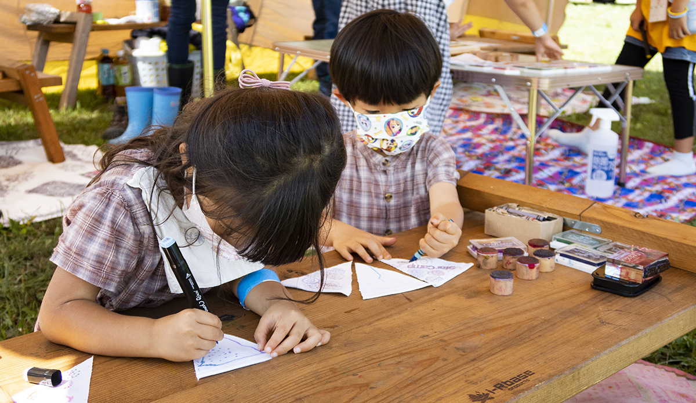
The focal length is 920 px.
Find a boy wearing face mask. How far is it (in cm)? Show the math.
Location: (390, 138)
Edges: (382, 9), (390, 257)
Size in pixels = sqrt((390 - 382)^2 + (257 - 9)^2) = 248 px
True size ≈ 44.6 cm
Distance from the camera = focal length * true size / size in pixels = 920 * 44.6 / 248 = 165.5 cm
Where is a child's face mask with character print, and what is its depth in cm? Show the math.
Location: (392, 129)
Edges: (357, 134), (427, 124)
Size in pixels = sqrt((427 - 357)^2 + (134 - 124)^2) = 71 px
True size ≈ 12.7 cm
Distance from the camera = focal length * true size / size in pixels = 920 * 12.7 / 71 = 164.6 cm
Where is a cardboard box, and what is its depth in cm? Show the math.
Location: (521, 224)
Edges: (486, 221), (562, 228)
Size in pixels = sqrt((562 - 486)^2 + (228 - 221)^2) = 76 px
True size ≈ 12.8 cm
Distance from the camera = focal length * true size / size in pixels = 920 * 12.8 / 76 = 154.9 cm
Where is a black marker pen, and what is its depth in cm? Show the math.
Location: (183, 274)
Edges: (164, 238), (205, 311)
Size in pixels = sqrt((205 - 164)^2 + (311 - 238)^2) = 84 px
True size ≈ 10.8 cm
Distance from the camera = focal length * true size / size in pixels = 920 * 10.8 / 84 = 118.3 cm
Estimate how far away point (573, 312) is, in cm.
128.0
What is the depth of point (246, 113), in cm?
116.2
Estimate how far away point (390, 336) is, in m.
1.22
